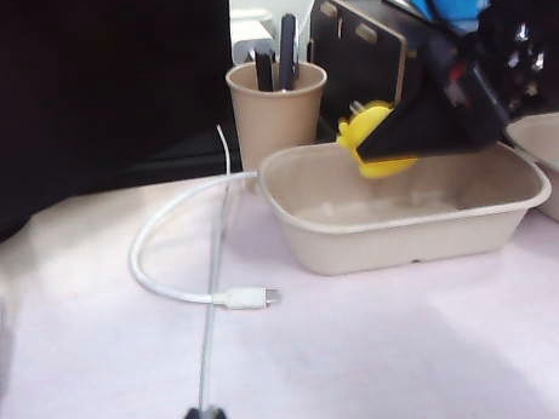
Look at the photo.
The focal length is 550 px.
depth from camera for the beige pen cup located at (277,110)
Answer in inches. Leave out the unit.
15.3

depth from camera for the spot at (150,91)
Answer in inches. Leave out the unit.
14.5

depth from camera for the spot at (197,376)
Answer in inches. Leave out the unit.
11.2

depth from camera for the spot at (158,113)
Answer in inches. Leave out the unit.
14.9

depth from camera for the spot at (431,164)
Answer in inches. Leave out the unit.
16.7

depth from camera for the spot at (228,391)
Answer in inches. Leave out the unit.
10.9

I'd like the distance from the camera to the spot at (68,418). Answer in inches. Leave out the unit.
10.3

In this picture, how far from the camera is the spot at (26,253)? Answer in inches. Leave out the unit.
14.7

